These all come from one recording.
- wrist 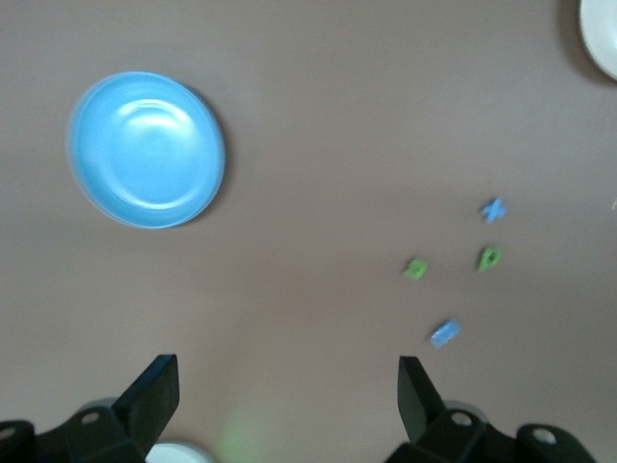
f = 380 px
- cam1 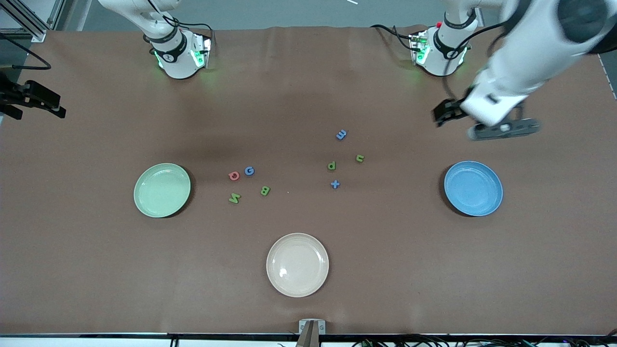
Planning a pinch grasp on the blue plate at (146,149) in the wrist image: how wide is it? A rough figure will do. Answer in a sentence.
That'd be about 21 cm.

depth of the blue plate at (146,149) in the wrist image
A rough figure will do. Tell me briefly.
Roughly 50 cm.

